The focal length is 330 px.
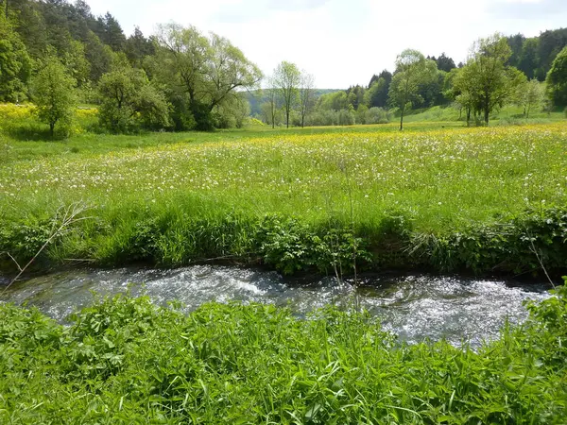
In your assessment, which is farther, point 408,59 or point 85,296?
point 408,59

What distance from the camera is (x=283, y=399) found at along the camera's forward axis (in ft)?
8.34

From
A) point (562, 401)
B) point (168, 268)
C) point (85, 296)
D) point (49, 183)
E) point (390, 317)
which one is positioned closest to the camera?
point (562, 401)

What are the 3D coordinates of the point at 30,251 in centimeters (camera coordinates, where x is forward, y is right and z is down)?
(774, -589, 91)

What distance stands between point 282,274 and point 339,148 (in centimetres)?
1256

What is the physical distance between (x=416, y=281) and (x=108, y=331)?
5360mm

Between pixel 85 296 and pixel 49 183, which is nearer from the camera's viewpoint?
pixel 85 296

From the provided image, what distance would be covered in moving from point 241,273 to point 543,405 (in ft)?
18.8

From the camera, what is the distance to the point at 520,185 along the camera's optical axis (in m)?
8.70

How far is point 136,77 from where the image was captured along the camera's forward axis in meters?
39.7

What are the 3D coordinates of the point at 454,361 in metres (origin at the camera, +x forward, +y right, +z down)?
(2.73, 1.40, 1.22)

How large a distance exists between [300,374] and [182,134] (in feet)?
124

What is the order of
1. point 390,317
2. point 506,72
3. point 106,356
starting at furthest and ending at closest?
point 506,72 > point 390,317 > point 106,356

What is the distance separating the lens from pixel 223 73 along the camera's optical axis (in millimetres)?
51844

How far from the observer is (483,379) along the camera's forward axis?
249 centimetres

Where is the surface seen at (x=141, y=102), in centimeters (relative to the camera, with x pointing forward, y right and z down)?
(3912, -1673, -1295)

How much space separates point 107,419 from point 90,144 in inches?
1123

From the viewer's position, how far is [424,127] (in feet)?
137

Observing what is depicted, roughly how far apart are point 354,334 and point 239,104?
55059 mm

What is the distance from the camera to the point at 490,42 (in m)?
45.9

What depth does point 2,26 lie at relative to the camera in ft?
136

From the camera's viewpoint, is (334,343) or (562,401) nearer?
(562,401)

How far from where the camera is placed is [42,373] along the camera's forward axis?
3.19 m
